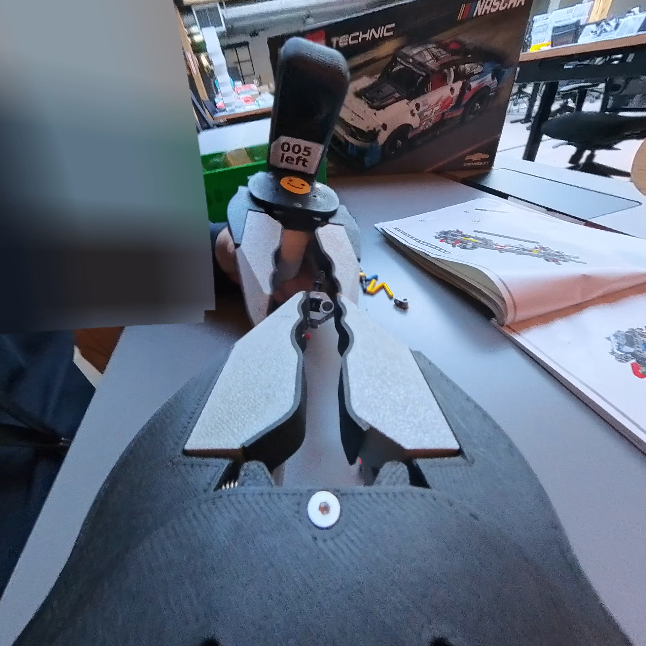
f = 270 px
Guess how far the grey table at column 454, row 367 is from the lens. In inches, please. Close to 8.5 inches.
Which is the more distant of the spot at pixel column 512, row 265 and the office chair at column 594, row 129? The office chair at column 594, row 129, by depth.
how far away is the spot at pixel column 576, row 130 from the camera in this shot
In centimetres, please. 166.6 centimetres or so.
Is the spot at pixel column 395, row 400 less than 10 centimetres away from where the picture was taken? yes
